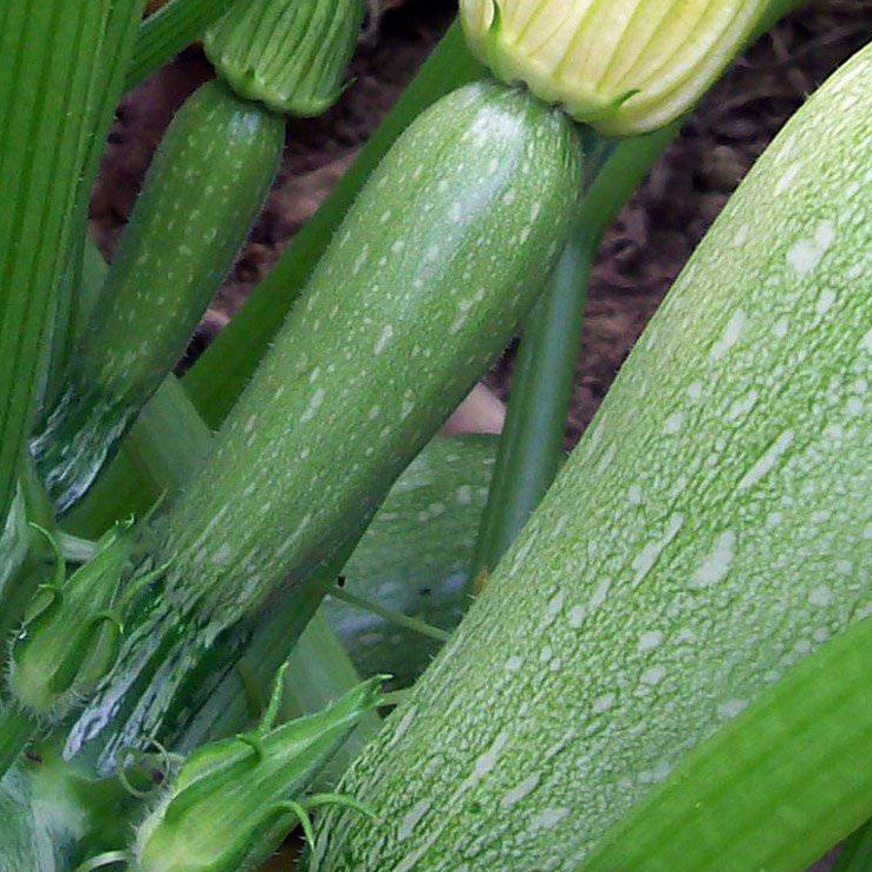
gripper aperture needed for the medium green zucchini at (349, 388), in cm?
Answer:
Close to 3.1 centimetres.
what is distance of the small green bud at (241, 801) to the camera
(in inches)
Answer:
Looks like 15.4 inches.
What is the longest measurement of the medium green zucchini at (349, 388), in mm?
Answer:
Maybe 138 millimetres.
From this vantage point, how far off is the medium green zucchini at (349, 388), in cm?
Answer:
Its depth is about 48.3 centimetres.
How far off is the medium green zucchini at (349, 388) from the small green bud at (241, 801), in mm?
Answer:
approx 110 millimetres
